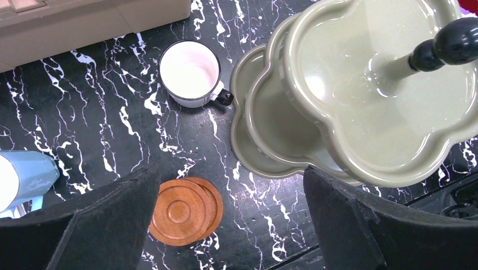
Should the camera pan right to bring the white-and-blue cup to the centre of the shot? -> No.
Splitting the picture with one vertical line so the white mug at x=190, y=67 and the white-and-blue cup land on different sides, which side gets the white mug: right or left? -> Right.
